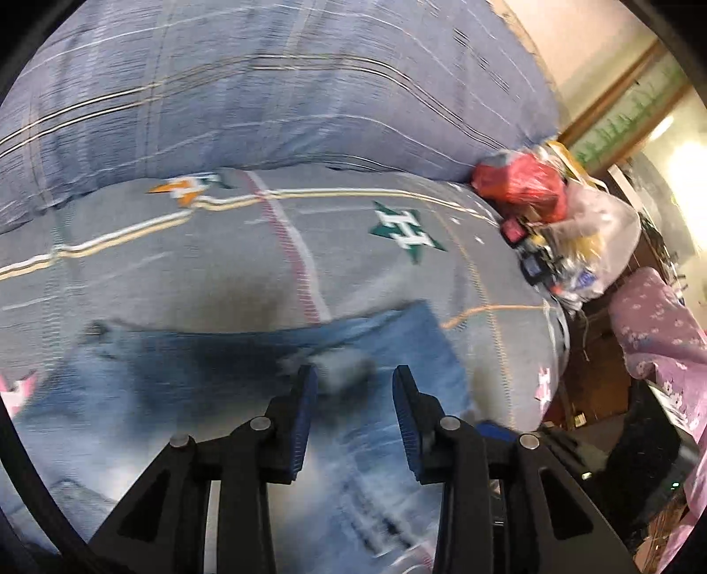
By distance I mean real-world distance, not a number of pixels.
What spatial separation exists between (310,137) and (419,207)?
18.5 centimetres

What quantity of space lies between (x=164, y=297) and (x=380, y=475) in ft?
0.67

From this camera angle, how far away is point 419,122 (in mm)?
378

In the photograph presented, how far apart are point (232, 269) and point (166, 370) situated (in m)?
0.10

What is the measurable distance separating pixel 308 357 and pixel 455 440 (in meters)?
0.13

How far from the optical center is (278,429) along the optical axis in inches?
3.09

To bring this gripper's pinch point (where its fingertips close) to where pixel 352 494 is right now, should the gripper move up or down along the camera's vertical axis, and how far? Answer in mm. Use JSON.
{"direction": "down", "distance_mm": 99}

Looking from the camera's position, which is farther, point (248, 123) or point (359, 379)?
point (248, 123)

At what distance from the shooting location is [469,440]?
0.223ft

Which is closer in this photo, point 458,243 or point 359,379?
point 359,379

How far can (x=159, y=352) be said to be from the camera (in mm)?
136

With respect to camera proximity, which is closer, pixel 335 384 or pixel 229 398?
pixel 229 398

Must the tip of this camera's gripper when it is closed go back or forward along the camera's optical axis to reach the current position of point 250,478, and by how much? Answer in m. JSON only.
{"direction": "back", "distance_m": 0.075}

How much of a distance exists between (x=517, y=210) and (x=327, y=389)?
1.782 ft

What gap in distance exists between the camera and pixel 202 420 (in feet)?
0.44

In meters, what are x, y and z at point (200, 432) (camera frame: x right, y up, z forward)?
(-0.091, -0.078, 0.131)

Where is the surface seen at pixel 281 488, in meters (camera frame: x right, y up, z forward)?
(-0.045, -0.117, 0.140)

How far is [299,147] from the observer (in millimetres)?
319

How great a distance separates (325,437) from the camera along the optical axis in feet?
0.54

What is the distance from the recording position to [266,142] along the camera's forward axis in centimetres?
28.8

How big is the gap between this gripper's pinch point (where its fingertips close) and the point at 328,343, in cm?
6.4

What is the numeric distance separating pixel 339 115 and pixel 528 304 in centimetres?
42.4

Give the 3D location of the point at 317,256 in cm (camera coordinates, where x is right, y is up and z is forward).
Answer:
(-3.1, 4.2, 24.3)

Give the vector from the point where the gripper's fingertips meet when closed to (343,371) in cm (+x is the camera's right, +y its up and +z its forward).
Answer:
(-0.6, -1.3, 5.4)

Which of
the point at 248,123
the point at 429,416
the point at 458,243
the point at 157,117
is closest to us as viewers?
the point at 429,416

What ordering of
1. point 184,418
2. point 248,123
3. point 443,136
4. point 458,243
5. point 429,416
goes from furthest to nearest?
point 443,136 > point 458,243 > point 248,123 > point 184,418 > point 429,416

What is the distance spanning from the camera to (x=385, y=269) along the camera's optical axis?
0.27 meters
